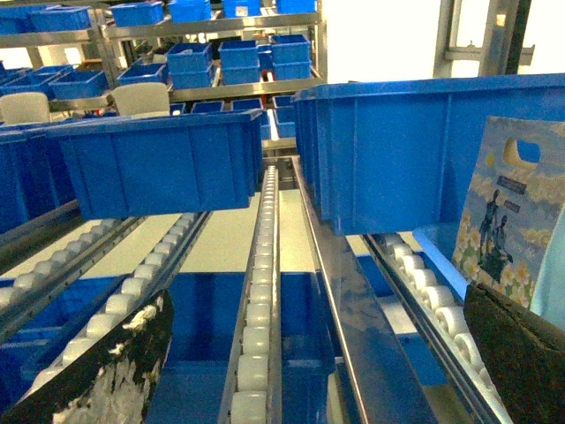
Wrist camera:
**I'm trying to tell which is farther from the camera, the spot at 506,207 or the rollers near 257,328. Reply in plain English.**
In terms of distance to the camera, between the spot at 506,207 and the rollers near 257,328 the larger belongs to the rollers near 257,328.

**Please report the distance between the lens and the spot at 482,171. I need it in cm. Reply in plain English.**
The distance between the lens and the spot at 482,171 is 30.5 centimeters.

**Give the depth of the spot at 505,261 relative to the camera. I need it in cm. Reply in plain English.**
Measured from the camera, the spot at 505,261 is 26.4 centimeters away.

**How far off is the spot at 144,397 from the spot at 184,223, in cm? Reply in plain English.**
The spot at 184,223 and the spot at 144,397 are 56.3 centimeters apart.

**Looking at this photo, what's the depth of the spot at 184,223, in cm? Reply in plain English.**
In this image, the depth of the spot at 184,223 is roughly 62.5 centimeters.

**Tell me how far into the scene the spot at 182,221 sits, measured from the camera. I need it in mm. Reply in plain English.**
The distance from the camera to the spot at 182,221 is 629 millimeters.

